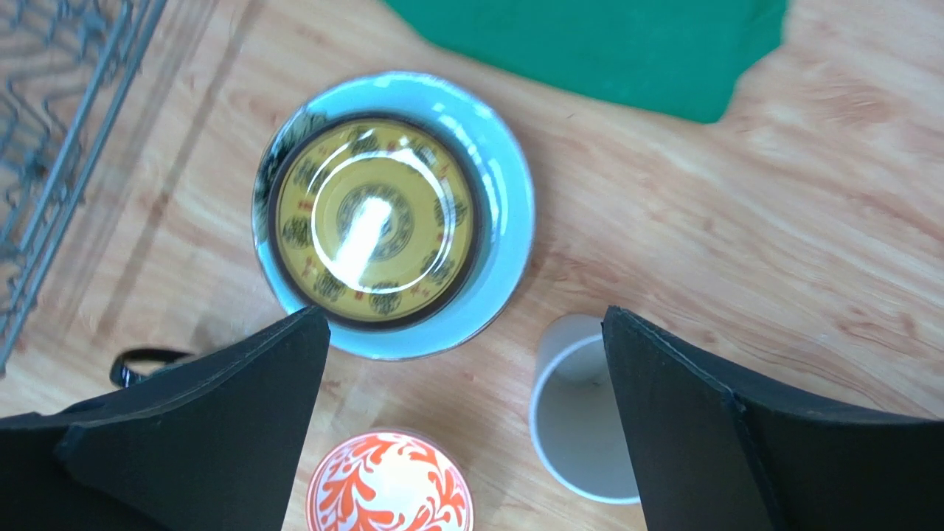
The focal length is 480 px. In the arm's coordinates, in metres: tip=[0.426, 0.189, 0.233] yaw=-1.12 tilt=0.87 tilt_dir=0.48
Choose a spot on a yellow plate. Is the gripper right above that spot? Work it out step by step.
Yellow plate: pixel (375, 221)
Spot straight below the gripper: (477, 284)
Gap right in the image ≈ -0.073 m
Gap up in the image ≈ 0.045 m
Image right, in the arm's axes = (cos(yaw), sin(yaw)) = (cos(-1.12), sin(-1.12)) = (0.436, -0.900)
Image up, in the arm's axes = (-sin(yaw), cos(yaw)) = (0.900, 0.436)
Move = gap right * image right + gap up * image up = -0.073 * (0.436, -0.900) + 0.045 * (0.900, 0.436) = (0.009, 0.085) m
Goal = tip + move = (0.426, 0.189) + (0.009, 0.085) = (0.435, 0.274) m
Length of the move = sqrt(0.009^2 + 0.085^2) = 0.085 m
Lined up (within 0.02 m)? 0.085 >= 0.02, so no
